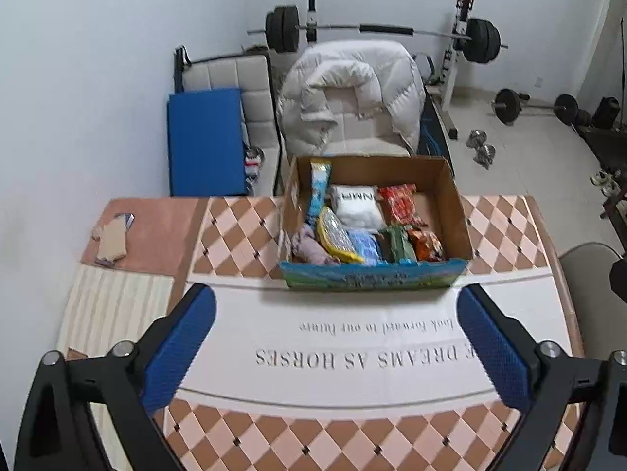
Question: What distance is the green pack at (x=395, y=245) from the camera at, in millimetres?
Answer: 540

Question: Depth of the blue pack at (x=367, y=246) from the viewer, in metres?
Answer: 0.559

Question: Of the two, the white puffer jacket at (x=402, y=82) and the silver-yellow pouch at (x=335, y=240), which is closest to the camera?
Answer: silver-yellow pouch

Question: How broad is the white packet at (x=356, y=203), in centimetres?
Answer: 9.5

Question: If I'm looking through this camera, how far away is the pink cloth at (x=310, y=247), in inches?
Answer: 21.4

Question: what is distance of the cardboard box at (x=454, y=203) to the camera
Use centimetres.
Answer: 56.2

